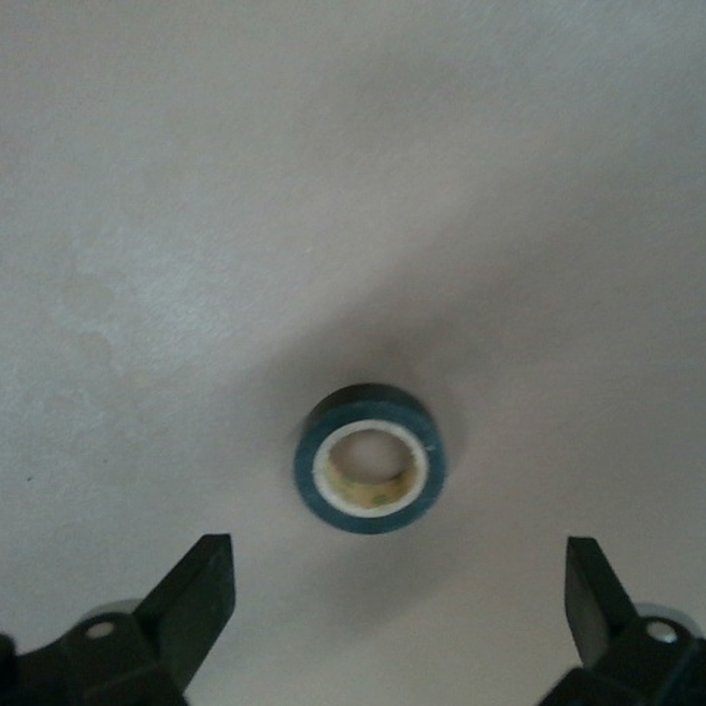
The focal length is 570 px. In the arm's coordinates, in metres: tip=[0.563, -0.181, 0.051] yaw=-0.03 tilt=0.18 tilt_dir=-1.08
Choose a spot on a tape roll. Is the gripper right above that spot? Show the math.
Tape roll: pixel (369, 478)
Spot straight below the gripper: (396, 505)
Error right in the image ≈ -0.010 m
Error up in the image ≈ 0.004 m
Image right, in the arm's axes = (cos(yaw), sin(yaw)) = (cos(-0.03), sin(-0.03)) = (1.000, -0.030)
Image up, in the arm's axes = (-sin(yaw), cos(yaw)) = (0.030, 1.000)
Move = error right × image right + error up × image up = -0.010 × (1.000, -0.030) + 0.004 × (0.030, 1.000) = (-0.010, 0.004) m
New position = tip + move = (0.563, -0.181) + (-0.010, 0.004) = (0.553, -0.177) m
Length of the move = √((-0.010)² + 0.004²) = 0.011 m
Lined up (within 0.02 m)? 0.011 < 0.02, so yes
